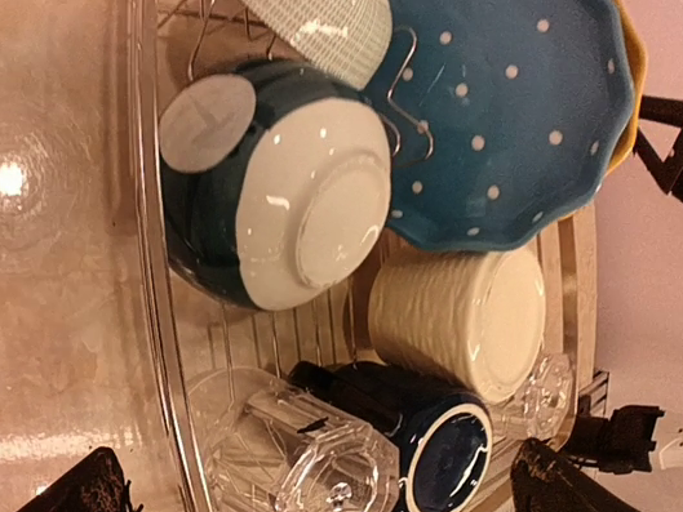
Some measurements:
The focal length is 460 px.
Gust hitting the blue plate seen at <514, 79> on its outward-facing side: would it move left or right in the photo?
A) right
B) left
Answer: B) left
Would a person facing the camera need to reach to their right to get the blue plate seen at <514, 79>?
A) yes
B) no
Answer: B) no
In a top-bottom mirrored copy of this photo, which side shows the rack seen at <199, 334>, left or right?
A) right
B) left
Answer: B) left
